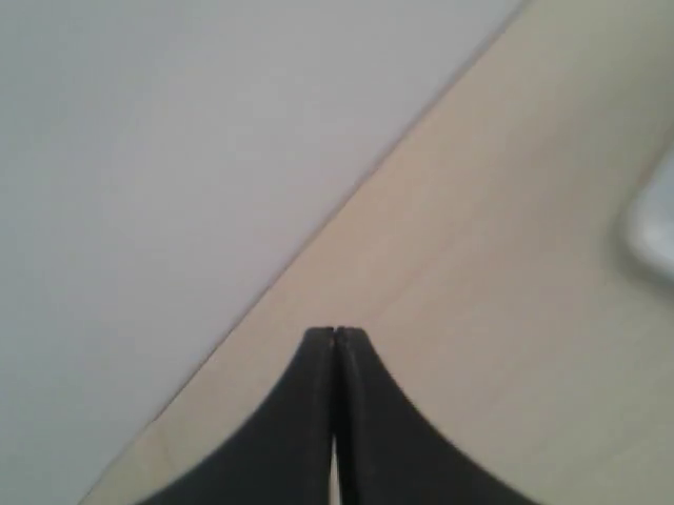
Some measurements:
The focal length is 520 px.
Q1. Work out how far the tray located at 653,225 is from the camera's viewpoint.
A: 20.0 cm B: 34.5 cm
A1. B

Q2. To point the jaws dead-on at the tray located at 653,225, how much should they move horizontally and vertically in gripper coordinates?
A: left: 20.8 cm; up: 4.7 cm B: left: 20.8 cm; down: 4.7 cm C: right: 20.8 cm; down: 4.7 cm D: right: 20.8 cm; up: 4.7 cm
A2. C

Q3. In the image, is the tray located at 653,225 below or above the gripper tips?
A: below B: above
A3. B

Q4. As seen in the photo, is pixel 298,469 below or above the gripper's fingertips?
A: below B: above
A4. A

